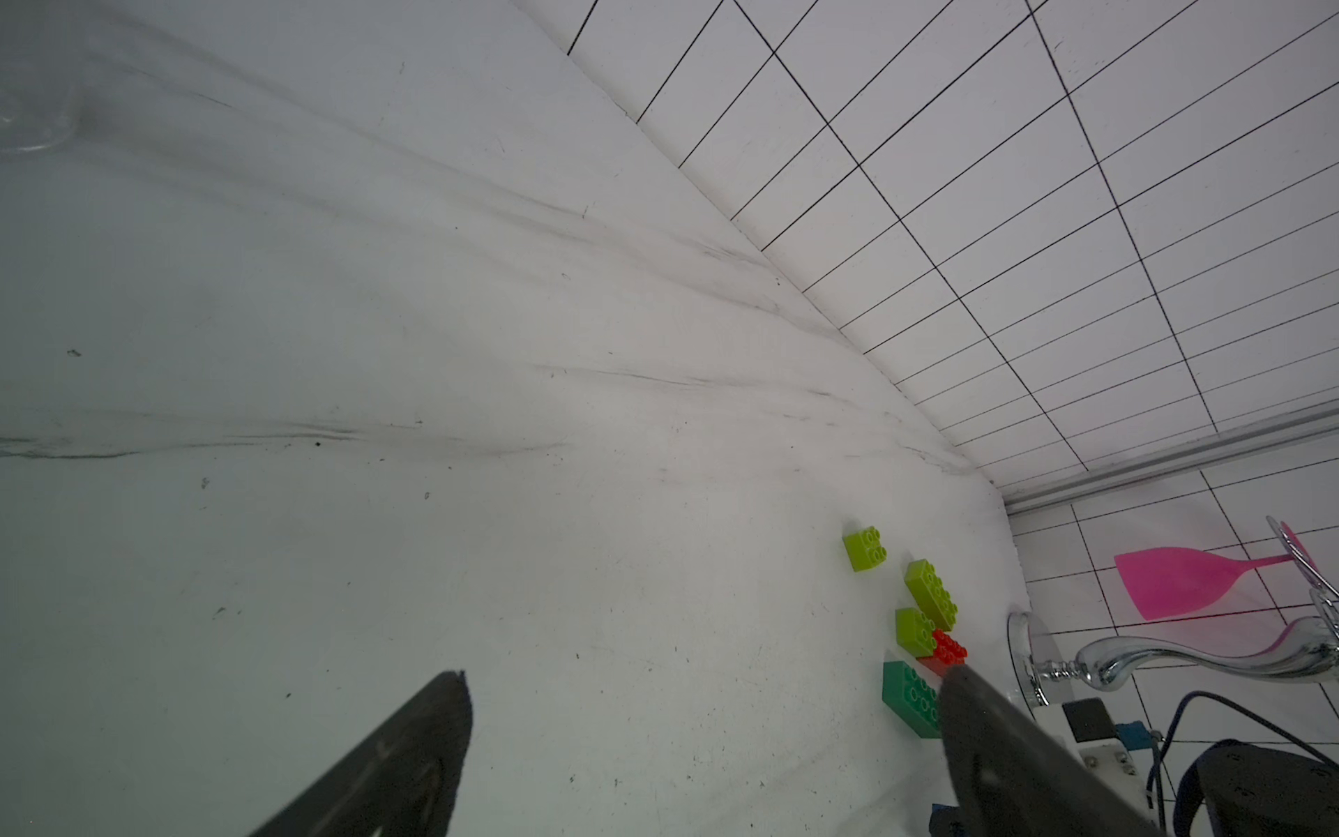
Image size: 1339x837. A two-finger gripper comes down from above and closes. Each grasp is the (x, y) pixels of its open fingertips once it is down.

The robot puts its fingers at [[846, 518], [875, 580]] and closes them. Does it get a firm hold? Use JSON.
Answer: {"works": true}

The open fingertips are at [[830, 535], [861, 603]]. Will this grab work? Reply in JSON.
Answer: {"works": false, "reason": "misses"}

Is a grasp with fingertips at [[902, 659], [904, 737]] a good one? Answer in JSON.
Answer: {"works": true}

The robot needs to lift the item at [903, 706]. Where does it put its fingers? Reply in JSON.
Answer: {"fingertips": [[898, 645], [900, 746]]}

